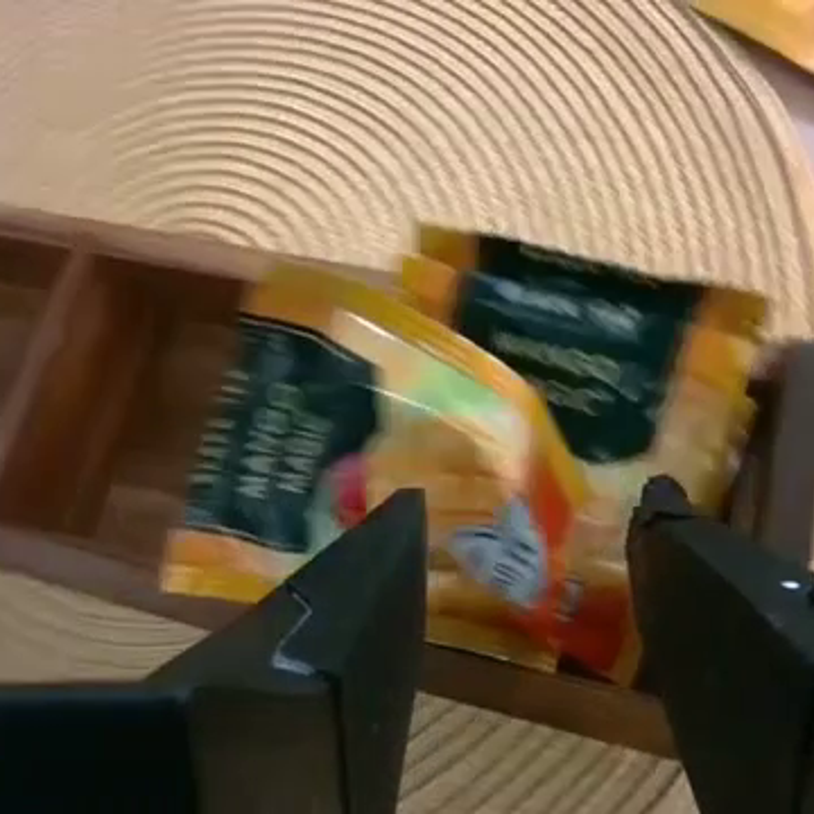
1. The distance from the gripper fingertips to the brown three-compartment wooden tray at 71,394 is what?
0.127 m.
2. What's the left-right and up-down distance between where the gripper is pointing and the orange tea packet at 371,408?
Left: 0.027 m, up: 0.013 m.
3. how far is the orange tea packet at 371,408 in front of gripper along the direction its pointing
0.017 m.
